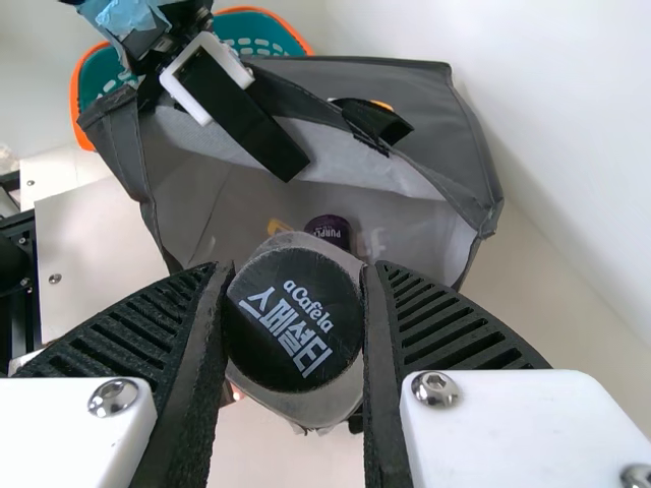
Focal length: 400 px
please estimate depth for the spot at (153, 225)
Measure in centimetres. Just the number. 25.4
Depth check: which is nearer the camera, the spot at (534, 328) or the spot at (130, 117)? spot at (130, 117)
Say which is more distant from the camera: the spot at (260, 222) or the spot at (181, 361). spot at (260, 222)
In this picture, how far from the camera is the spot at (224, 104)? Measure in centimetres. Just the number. 21.9
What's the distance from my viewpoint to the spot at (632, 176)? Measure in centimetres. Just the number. 36.6
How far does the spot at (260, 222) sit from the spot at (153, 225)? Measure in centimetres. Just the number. 20.0
